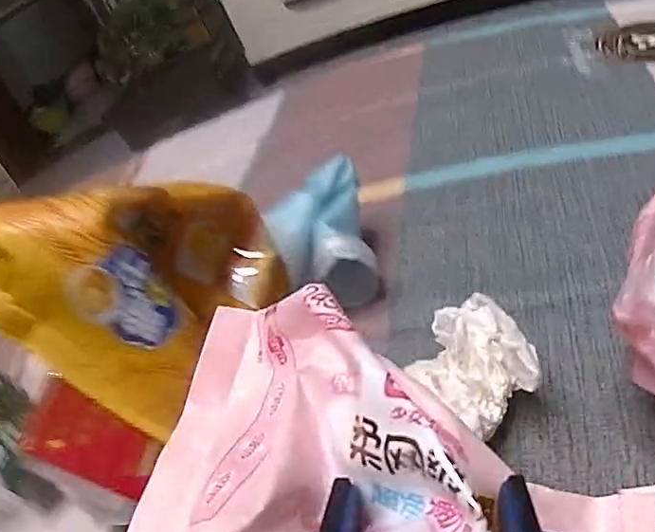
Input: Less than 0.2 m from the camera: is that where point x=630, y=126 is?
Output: no
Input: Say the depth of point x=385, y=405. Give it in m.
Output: I'd estimate 0.115 m.
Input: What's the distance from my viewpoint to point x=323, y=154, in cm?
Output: Estimated at 38.8 cm.
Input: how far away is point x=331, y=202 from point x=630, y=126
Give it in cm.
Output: Roughly 17.0 cm in a straight line.
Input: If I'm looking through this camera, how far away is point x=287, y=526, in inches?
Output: 4.4 in, roughly.
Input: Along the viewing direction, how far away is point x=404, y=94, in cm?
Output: Point x=404, y=94 sits about 41.2 cm away.
